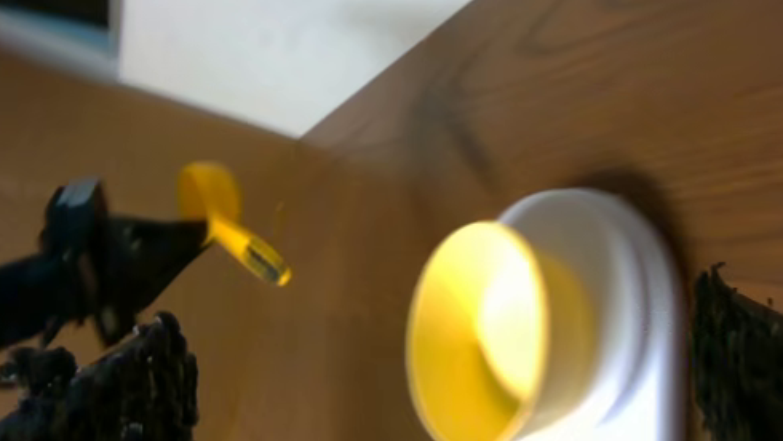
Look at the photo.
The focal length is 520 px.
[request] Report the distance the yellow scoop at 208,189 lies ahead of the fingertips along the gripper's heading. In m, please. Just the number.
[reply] 0.290
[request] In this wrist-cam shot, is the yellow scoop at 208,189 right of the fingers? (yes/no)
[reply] No.
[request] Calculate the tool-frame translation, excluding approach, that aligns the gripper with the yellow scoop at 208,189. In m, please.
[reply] 0.171 to the left, 0.117 down
